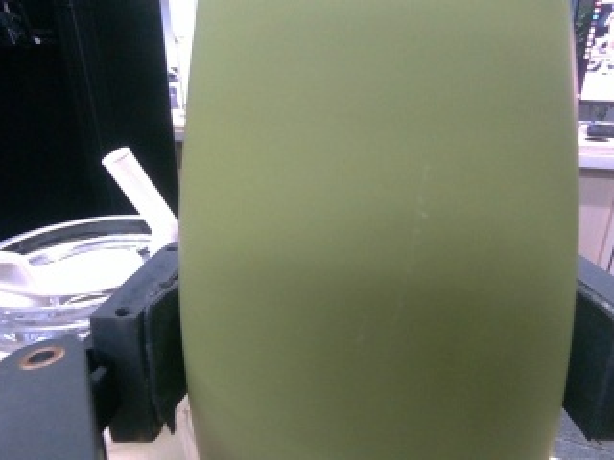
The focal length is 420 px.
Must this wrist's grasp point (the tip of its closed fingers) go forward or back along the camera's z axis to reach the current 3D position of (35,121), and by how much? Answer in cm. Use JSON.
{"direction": "forward", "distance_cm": 116.0}

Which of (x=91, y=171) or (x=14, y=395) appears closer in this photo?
(x=14, y=395)

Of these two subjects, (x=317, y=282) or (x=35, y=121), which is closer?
(x=317, y=282)

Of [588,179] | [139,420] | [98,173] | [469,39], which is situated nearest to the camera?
[469,39]

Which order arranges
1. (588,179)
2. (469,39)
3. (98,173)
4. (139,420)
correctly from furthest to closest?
(98,173) > (588,179) > (139,420) > (469,39)

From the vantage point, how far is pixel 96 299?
0.522 feet

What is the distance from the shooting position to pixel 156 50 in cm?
143.4

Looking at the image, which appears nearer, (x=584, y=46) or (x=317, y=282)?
(x=317, y=282)

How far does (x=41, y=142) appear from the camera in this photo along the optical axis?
1297 mm

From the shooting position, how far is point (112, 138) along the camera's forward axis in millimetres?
1384

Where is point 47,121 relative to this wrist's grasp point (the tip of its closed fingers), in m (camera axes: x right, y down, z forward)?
(-0.808, -0.339, 1.186)

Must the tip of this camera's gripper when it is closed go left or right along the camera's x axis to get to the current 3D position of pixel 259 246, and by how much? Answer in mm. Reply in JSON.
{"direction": "left", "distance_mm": 19}

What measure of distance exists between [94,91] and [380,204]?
4.872 ft

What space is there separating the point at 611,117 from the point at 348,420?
1.845 meters

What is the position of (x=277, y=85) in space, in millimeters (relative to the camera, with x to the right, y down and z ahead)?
(-4, -17, 50)

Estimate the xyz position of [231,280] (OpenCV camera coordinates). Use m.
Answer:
(-0.010, 0.007, 0.057)

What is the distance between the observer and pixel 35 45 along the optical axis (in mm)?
1203

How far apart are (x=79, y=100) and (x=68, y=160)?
0.198m

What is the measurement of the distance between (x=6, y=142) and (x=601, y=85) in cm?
195.1

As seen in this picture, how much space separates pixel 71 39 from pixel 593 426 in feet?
4.927

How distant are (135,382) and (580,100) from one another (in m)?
1.838

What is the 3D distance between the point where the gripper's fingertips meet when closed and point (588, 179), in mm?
1436

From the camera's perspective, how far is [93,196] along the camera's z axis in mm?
1444

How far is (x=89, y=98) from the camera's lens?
1.297 m

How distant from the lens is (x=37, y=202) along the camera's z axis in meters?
1.318

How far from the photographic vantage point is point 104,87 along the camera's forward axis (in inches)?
52.37

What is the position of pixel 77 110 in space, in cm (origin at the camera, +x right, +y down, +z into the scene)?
(-72.1, -37.8, 133.4)
